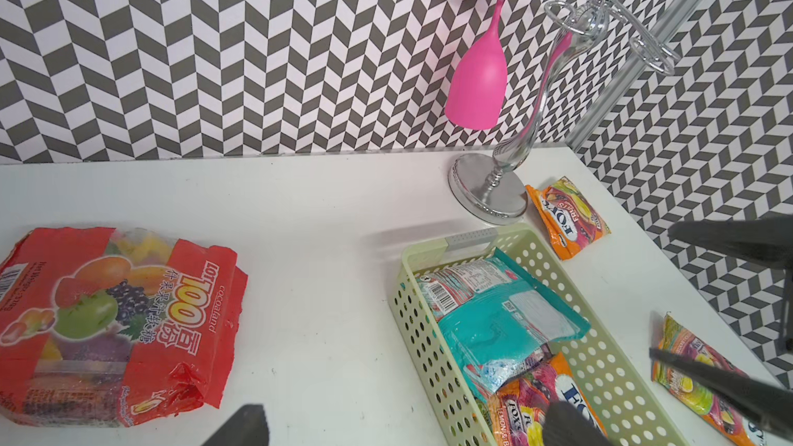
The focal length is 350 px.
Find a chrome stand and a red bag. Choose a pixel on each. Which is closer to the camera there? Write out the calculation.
Chrome stand: at (489, 189), depth ~ 61.3 cm
Red bag: at (94, 337), depth ~ 26.1 cm
Depths: 26.1 < 61.3
Closer: red bag
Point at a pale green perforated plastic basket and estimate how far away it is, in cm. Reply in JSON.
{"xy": [645, 436], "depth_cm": 37.1}
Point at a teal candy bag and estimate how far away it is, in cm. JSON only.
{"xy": [516, 315], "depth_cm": 38.8}
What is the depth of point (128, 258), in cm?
31.1
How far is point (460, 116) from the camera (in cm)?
51.7
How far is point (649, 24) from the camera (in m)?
0.691
